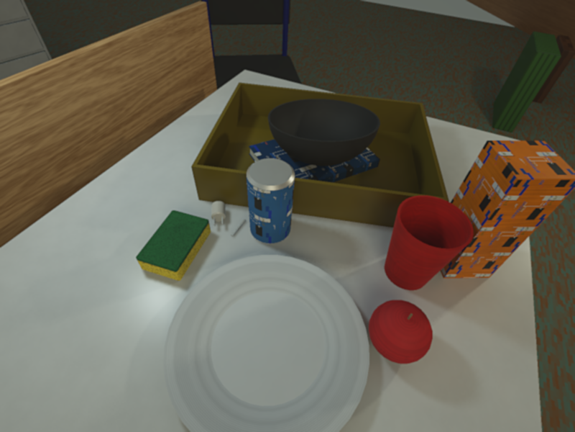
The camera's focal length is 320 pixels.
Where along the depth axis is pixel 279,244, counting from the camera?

Around 505 millimetres.

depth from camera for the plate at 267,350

Around 391 millimetres.

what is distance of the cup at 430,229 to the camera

Around 453 millimetres.

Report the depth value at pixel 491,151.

Around 371 millimetres.

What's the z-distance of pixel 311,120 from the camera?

Around 663 millimetres.

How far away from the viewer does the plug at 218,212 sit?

Around 515 millimetres.

